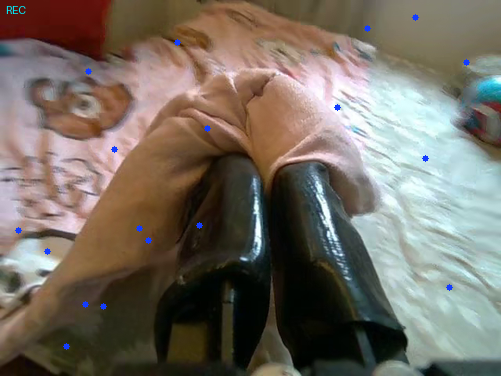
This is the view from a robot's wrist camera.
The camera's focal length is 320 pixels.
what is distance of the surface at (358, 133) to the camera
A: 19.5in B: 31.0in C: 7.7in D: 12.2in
B

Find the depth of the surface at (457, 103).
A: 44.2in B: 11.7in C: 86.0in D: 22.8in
A

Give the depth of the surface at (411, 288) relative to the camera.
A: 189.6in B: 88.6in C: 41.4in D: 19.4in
D

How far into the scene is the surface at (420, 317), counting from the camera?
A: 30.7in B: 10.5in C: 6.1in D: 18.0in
D

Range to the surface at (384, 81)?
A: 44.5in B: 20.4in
A

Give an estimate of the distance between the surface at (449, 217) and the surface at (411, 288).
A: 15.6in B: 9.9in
B

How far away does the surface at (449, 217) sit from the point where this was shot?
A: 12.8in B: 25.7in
B

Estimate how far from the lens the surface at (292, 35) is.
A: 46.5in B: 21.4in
A

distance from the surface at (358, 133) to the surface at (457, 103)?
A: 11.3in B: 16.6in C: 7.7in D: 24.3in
D

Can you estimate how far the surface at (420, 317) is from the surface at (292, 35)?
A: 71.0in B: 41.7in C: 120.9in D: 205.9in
B

